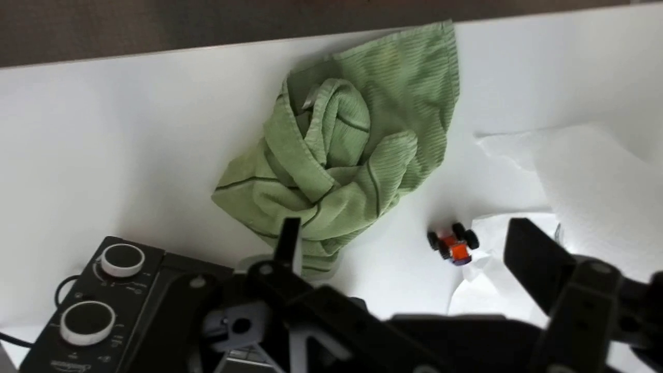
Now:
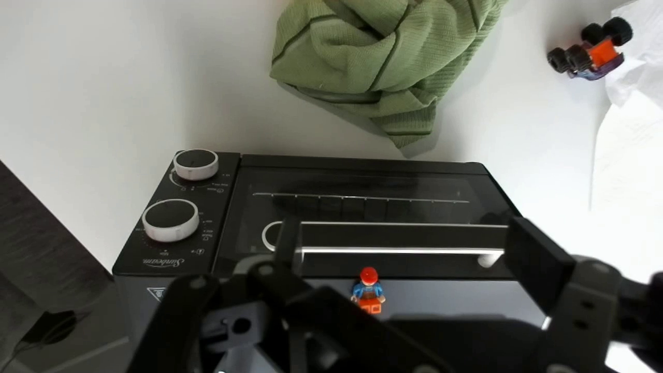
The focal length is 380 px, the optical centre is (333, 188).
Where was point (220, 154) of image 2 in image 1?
[146, 251]
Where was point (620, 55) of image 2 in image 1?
[470, 256]
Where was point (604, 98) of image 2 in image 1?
[459, 276]
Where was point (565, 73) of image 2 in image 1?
[437, 252]
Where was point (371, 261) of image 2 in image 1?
out of view
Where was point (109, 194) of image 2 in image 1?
[20, 253]
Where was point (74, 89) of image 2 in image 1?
[24, 161]
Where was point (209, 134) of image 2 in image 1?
[141, 226]
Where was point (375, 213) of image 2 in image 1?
hidden
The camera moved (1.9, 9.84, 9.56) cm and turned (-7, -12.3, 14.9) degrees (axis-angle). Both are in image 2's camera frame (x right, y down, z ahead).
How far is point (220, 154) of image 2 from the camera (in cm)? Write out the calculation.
In image 1: (146, 251)
Lens distortion: small
Corrected for the turn = (146, 251) rotated by (7, 12.3, -14.9) degrees = (255, 233)
Parallax in y = 233 − 154 = 79 px
Pixels from centre = 233 − 188 = 45 px
Depth = (focal length × move down − pixels from centre × move ahead) ÷ parallax = (380 × 9.84 − 45 × 9.56) ÷ 79 = (3739.2 − 430.2) ÷ 79 = 3309 ÷ 79 = 41.9 cm
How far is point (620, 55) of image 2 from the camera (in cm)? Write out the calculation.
In image 1: (470, 256)
Lens distortion: small
Corrected for the turn = (470, 256) rotated by (7, 12.3, -14.9) degrees = (578, 162)
Parallax in y = 162 − 55 = 107 px
Pixels from centre = 162 − 188 = -26 px
Depth = (focal length × move down − pixels from centre × move ahead) ÷ parallax = (380 × 9.84 − (-26) × 9.56) ÷ 107 = (3739.2 − (-248.56)) ÷ 107 = 3987.76 ÷ 107 = 37.3 cm
